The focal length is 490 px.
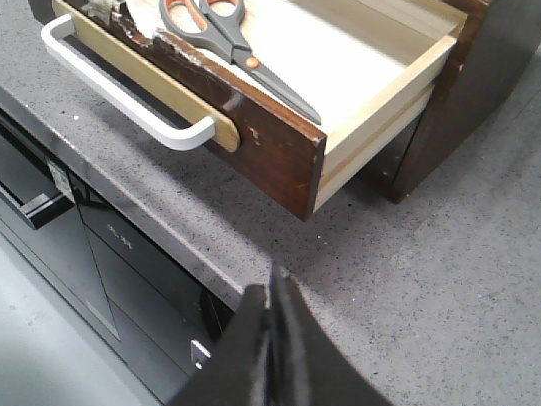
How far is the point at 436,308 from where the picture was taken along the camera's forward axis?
412 mm

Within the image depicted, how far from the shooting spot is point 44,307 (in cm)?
131.1

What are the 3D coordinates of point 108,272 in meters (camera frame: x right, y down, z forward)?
(-0.251, 0.108, 0.768)

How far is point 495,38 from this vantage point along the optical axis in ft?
1.228

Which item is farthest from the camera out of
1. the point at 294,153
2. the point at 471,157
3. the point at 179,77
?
the point at 471,157

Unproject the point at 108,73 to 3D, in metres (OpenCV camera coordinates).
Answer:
(-0.132, -0.106, 0.398)

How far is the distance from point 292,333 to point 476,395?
0.339 meters

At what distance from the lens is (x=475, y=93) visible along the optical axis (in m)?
0.440

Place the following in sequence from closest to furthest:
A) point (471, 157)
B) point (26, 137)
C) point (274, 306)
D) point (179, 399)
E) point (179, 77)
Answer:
point (179, 399) → point (274, 306) → point (179, 77) → point (471, 157) → point (26, 137)

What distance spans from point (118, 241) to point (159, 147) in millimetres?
191

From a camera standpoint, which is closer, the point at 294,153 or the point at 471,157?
the point at 294,153

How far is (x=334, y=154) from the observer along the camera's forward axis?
287 millimetres

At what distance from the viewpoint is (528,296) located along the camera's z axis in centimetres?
42.9

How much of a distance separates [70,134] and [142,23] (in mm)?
143

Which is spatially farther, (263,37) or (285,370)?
(263,37)

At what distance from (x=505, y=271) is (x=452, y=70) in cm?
19.3

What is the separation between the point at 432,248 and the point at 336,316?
0.117m

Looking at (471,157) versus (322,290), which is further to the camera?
(471,157)

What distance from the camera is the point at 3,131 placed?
67.1 cm

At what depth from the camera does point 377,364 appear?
379mm

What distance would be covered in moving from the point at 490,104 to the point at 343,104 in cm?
23.1

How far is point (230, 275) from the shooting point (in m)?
0.417

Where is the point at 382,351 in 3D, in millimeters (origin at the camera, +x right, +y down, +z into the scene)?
(86, 114, 385)
